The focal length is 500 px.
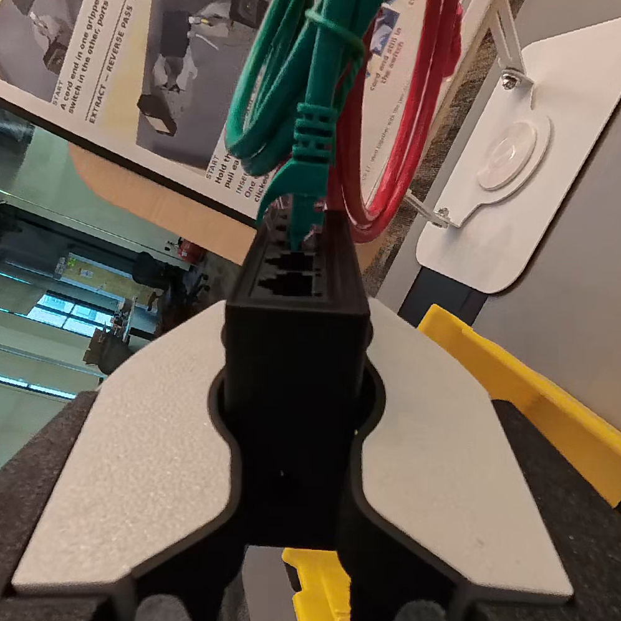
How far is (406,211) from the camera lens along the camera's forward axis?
6.871 feet

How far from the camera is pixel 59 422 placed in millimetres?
84

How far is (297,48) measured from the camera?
4.08 inches

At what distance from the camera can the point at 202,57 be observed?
13.57 inches

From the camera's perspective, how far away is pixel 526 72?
18.16 inches

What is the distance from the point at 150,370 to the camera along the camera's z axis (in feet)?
0.32

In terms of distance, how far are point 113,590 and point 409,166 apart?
160 mm

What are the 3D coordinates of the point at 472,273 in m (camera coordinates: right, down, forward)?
(0.141, -0.031, 0.447)

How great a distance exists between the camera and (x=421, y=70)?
159mm

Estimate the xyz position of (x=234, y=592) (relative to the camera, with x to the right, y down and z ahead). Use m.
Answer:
(-0.423, 1.571, 2.682)

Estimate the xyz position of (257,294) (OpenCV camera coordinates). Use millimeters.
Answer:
(-9, -2, 87)

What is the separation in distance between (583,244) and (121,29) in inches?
13.71

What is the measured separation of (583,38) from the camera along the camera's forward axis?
0.43m

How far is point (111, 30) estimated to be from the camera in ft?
1.14
